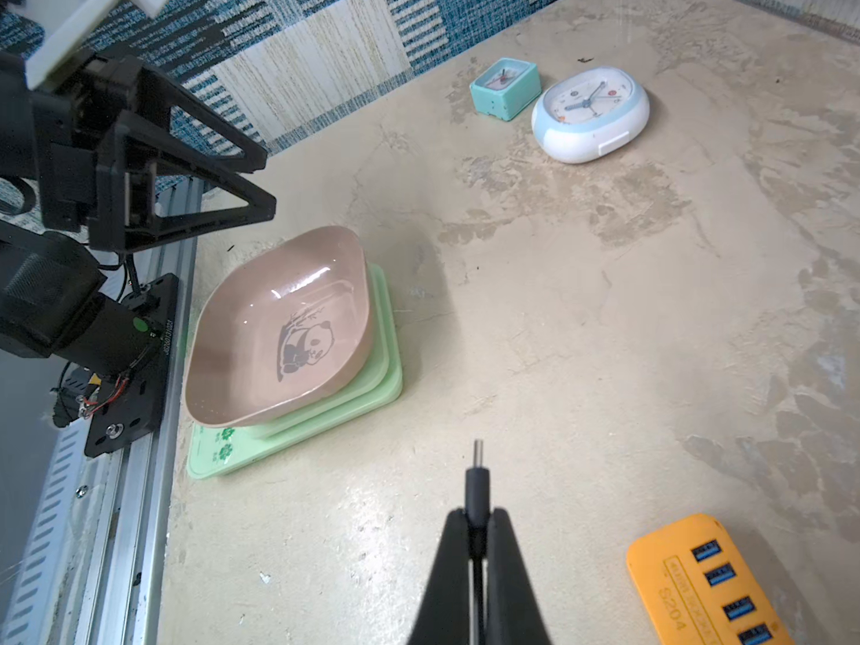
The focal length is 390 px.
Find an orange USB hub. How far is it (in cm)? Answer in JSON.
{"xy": [716, 597], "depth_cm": 17.6}
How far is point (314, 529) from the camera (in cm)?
27.3
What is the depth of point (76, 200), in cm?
19.5
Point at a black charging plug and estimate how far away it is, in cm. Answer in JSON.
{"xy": [478, 484], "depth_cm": 9.5}
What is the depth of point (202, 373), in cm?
29.0
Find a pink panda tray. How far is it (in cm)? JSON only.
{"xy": [288, 334], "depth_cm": 32.3}
